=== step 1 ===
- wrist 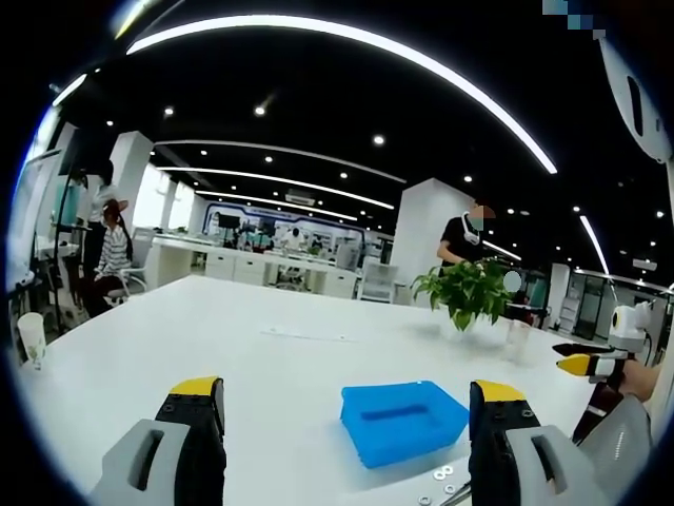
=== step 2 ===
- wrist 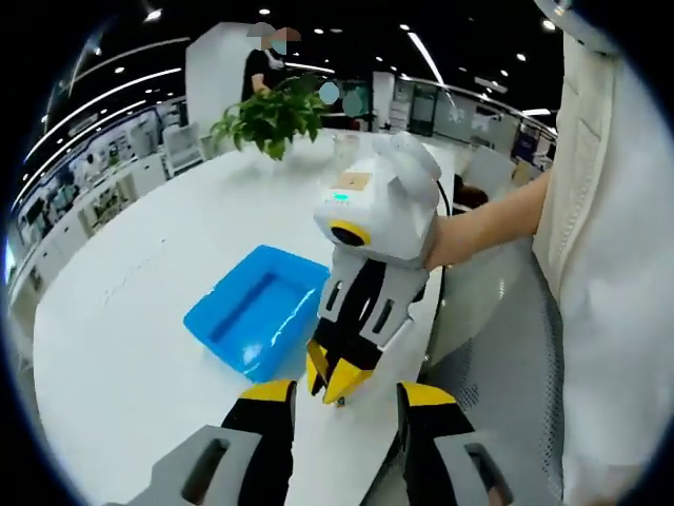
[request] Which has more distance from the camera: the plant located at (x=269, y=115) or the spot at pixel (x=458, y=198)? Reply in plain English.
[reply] The spot at pixel (x=458, y=198) is more distant.
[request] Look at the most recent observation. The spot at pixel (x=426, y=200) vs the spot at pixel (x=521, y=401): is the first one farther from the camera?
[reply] No
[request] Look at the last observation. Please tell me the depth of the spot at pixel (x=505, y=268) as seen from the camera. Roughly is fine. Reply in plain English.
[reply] About 10 inches from the camera.
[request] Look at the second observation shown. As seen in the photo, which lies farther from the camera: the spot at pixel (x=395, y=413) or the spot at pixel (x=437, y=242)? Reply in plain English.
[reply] The spot at pixel (x=395, y=413) lies farther out.
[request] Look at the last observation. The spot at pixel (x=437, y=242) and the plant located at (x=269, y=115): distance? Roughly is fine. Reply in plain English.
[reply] They're about 24 inches apart.
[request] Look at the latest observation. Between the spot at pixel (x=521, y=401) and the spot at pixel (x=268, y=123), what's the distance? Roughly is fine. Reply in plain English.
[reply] Just about 31 inches.
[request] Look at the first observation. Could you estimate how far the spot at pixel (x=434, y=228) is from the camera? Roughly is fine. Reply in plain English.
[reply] Maybe 125 inches.
